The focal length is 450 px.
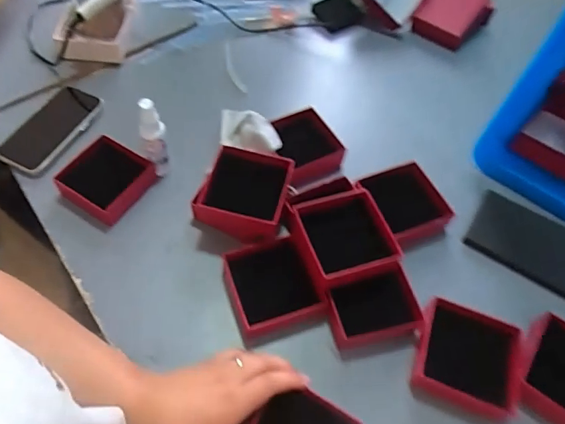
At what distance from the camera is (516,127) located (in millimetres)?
596

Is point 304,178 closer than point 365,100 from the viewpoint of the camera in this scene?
Yes

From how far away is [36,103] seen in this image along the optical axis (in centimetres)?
62.2

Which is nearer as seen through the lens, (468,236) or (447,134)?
(468,236)

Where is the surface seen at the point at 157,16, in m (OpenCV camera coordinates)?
(-0.219, -0.340, 0.755)

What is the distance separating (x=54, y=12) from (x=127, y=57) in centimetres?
13.8

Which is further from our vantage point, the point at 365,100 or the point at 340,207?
the point at 365,100

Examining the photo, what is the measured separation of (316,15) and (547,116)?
396 millimetres

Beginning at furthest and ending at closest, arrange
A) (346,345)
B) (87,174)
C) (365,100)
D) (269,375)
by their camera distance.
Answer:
1. (365,100)
2. (87,174)
3. (346,345)
4. (269,375)

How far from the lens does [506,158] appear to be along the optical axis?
23.84 inches

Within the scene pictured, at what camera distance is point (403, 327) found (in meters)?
0.47

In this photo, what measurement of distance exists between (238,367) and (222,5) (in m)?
0.63

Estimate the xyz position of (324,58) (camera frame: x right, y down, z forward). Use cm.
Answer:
(6.9, -26.1, 76.2)

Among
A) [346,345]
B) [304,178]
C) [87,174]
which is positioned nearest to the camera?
[346,345]

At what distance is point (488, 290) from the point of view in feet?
1.88

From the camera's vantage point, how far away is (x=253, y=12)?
0.77 meters

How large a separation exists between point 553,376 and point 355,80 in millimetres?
507

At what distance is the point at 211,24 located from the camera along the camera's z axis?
0.75 metres

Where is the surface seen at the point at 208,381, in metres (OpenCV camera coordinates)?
(-0.067, 0.151, 0.409)

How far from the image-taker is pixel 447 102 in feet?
2.60

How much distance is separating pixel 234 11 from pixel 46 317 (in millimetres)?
594

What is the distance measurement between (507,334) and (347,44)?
0.52 meters

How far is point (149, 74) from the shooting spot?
69.7cm
